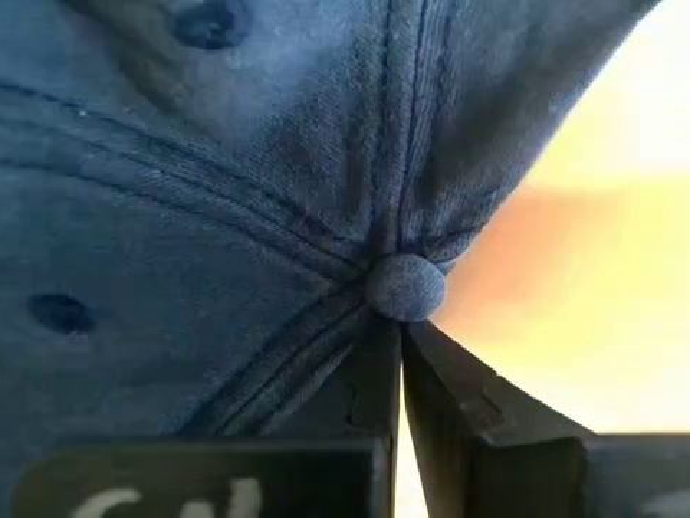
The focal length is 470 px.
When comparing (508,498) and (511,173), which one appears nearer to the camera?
(508,498)

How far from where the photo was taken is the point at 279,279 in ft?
0.364

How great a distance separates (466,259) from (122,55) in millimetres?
88

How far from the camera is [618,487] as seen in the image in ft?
0.117

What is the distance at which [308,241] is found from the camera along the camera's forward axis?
0.107 metres

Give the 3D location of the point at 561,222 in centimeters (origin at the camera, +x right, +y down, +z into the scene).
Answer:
(5.2, -0.9, 11.0)

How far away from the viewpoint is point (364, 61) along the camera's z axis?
9.2 centimetres

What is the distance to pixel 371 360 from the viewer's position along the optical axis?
0.076m

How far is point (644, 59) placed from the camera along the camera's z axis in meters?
0.095

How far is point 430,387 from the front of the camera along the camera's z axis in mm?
80

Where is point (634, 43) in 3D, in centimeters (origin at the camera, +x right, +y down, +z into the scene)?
(6.0, -4.5, 9.4)

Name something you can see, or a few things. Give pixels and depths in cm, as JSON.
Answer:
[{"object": "hat", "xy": [163, 187], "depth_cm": 10.5}]

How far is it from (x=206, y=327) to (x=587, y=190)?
0.318 ft

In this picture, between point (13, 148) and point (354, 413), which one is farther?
point (13, 148)

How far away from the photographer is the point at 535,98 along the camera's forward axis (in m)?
0.094

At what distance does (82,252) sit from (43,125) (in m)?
0.029

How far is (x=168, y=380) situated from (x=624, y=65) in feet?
0.423
